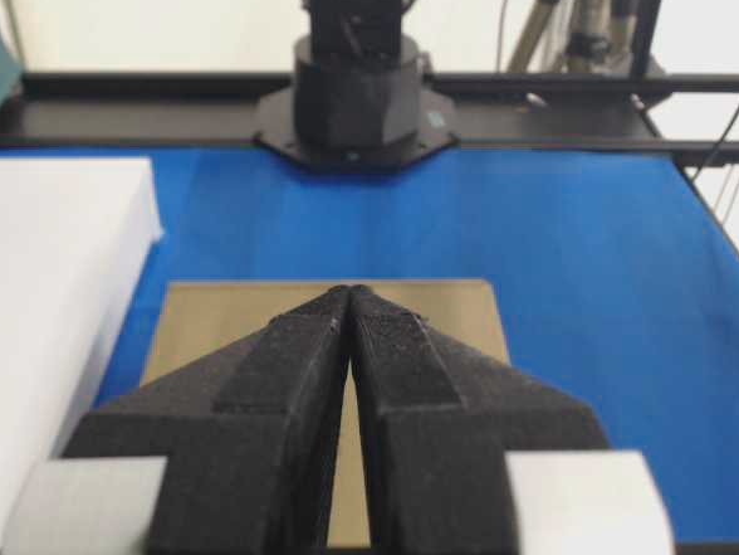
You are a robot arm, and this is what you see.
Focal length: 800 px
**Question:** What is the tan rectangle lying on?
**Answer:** The blue surface

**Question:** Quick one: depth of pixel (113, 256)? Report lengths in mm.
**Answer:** 567 mm.

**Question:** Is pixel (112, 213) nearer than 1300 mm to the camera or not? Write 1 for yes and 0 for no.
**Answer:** 1

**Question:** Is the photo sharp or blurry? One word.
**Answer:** Blurry

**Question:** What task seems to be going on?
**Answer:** Unclear; the gripper holds nothing visible

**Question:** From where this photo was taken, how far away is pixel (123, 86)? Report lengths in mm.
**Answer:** Roughly 969 mm from the viewpoint.

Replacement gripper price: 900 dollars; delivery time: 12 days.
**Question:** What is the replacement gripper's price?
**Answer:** 900 dollars

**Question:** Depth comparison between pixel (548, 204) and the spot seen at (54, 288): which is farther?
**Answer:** Pixel (548, 204) is more distant.

